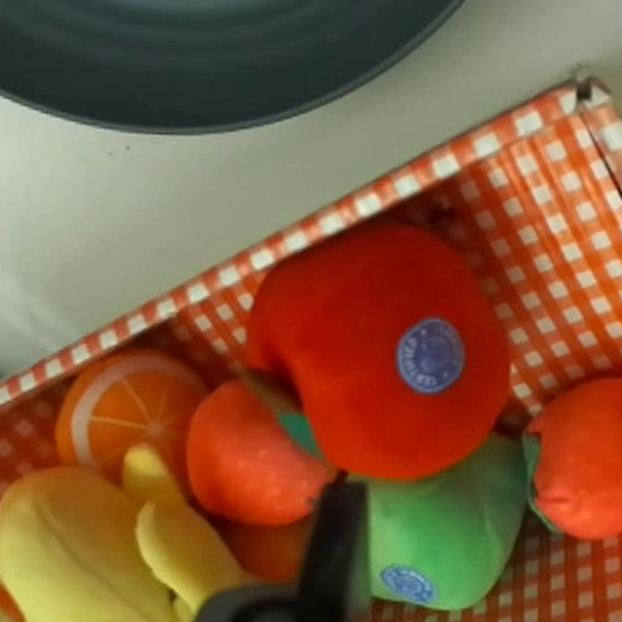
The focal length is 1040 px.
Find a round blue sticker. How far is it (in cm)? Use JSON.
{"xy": [430, 351], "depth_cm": 29.2}
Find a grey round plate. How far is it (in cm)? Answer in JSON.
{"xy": [166, 2], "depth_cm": 31.5}
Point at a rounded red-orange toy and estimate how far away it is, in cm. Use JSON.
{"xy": [612, 464], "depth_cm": 32.7}
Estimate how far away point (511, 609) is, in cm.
36.2
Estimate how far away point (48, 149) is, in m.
0.359
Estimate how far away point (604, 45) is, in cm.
30.7
